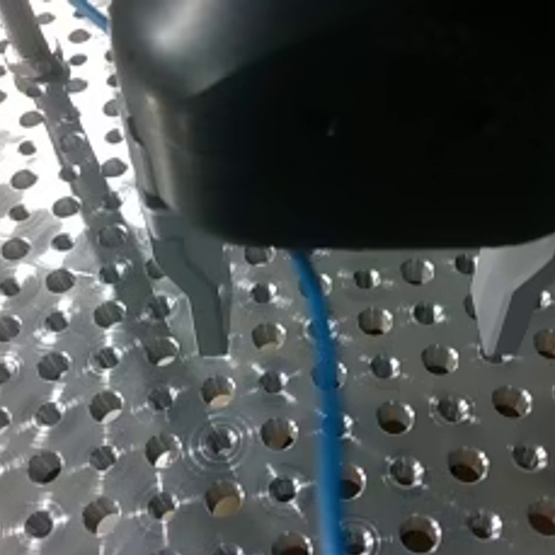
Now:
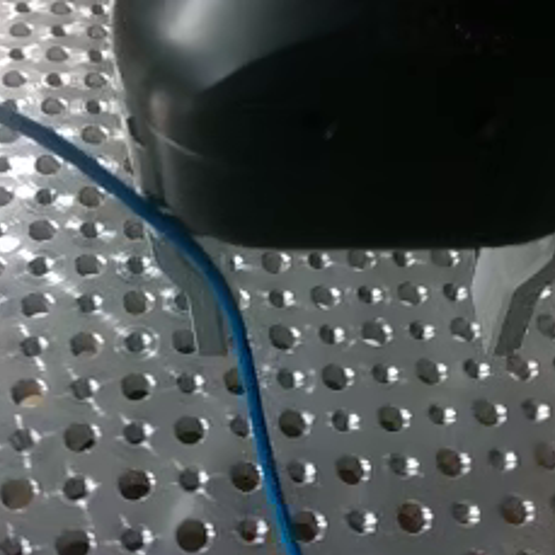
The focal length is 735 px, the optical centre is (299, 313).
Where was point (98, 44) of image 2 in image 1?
out of view
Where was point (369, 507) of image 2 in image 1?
out of view
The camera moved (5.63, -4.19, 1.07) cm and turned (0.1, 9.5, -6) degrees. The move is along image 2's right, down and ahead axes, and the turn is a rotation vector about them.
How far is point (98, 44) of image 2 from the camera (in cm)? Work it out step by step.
Match in image 1: out of view, so can't triangulate
Estimated depth ≈ 28.1 cm
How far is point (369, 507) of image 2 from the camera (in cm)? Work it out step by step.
Match in image 1: out of view, so can't triangulate
Estimated depth ≈ 19.2 cm
